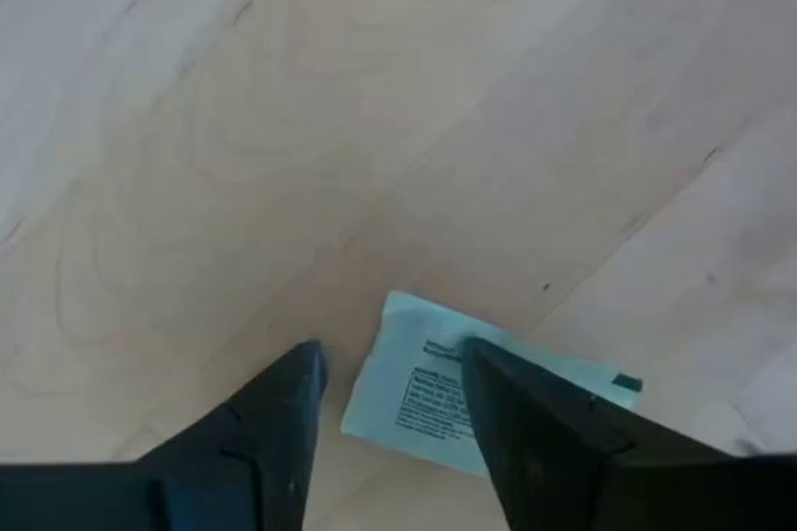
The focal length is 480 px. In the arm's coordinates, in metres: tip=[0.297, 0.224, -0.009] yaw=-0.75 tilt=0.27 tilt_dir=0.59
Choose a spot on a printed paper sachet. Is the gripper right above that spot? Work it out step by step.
Printed paper sachet: pixel (456, 387)
Where the gripper would land: (385, 353)
Error right in the picture ≈ 0.015 m
Error up in the picture ≈ -0.005 m
Picture right, in the arm's axes = (cos(yaw), sin(yaw)) = (cos(-0.75), sin(-0.75)) = (0.732, -0.682)
Picture up, in the arm's axes = (-sin(yaw), cos(yaw)) = (0.682, 0.732)
Move = error right × picture right + error up × picture up = 0.015 × (0.732, -0.682) + (-0.005) × (0.682, 0.732) = (0.008, -0.014) m
Goal = tip + move = (0.297, 0.224) + (0.008, -0.014) = (0.305, 0.210) m
Distance to move = √(0.008² + (-0.014)²) = 0.016 m
Lined up (within 0.02 m)? 0.016 < 0.02, so yes
